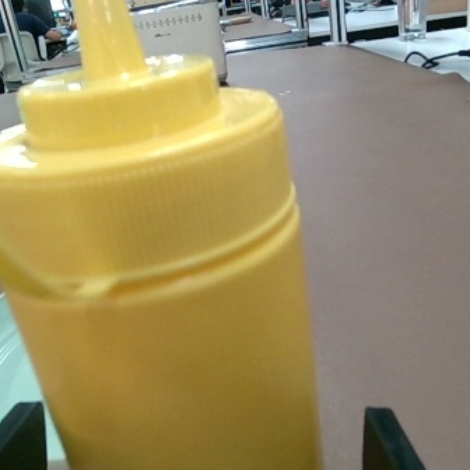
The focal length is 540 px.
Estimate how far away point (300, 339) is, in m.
0.11
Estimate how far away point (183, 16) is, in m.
1.10
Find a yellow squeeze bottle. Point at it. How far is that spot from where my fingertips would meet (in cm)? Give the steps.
Where the fingertips would meet: pixel (209, 417), depth ≈ 16.4 cm
Yellow squeeze bottle: pixel (140, 186), depth ≈ 8.1 cm
Forward = object depth - fingertip depth = 8.1 - 16.4 = -8.3 cm
Right of the fingertips ≈ -0.5 cm
Down from the fingertips ≈ -6.5 cm
Distance = sqrt(forward^2 + right^2 + down^2) = sqrt((-8.3)^2 + (-0.5)^2 + (-6.5)^2) = 10.6 cm
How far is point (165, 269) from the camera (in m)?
0.09
